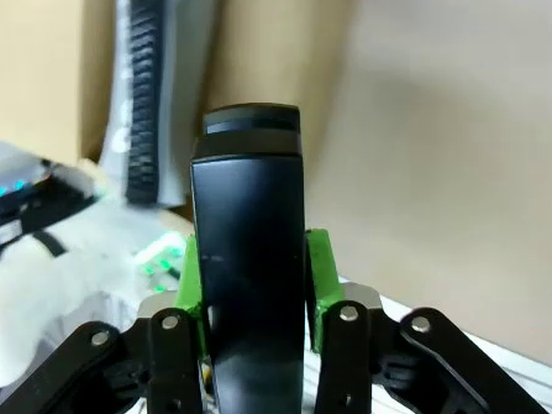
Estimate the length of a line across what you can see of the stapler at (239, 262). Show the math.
Actual size ≈ 2.7 cm
Endpoints: (199, 264), (304, 261)
Size in pixels = √((304 − 199)² + (264 − 261)²) = 105 px
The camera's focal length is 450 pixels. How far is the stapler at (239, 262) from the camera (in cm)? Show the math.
Depth = focal length × actual size / size in pixels = 450 × 2.7 / 105 = 11.6 cm
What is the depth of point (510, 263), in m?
0.28
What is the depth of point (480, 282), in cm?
29.7
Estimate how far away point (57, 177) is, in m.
2.03
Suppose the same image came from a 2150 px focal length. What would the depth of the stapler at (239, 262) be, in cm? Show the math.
Depth = focal length × actual size / size in pixels = 2150 × 2.7 / 105 = 55.3 cm
